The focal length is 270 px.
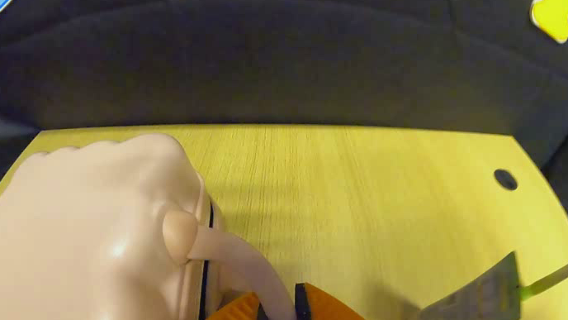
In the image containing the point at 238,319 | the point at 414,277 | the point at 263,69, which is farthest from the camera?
the point at 263,69

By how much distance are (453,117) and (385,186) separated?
20.7cm

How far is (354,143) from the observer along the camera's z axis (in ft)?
1.273

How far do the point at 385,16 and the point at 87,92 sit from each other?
0.429 meters

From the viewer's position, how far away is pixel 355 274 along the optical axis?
9.48 inches

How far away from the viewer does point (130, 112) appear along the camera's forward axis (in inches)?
14.32

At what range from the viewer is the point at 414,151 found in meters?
0.380

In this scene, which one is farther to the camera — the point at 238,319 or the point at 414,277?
the point at 414,277

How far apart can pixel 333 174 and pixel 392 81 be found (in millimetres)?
166

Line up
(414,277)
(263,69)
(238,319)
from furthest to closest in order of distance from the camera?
(263,69) → (414,277) → (238,319)

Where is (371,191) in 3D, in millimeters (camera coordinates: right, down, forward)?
(111, 45, 323)

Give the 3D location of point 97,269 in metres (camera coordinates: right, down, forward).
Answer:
(-0.091, 0.059, 0.096)

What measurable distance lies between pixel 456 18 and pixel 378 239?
1.053ft

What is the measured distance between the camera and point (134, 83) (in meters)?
0.317

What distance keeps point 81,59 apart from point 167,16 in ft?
0.495

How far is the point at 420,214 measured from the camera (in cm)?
29.6

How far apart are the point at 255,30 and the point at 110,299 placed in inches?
11.91

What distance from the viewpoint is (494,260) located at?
9.30 inches

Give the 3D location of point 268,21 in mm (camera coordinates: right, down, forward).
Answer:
(-18, -172, 259)

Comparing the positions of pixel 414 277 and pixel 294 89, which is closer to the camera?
pixel 414 277

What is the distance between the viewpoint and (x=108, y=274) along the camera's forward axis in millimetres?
95

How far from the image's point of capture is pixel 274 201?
30.9cm

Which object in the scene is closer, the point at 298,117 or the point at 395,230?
the point at 395,230
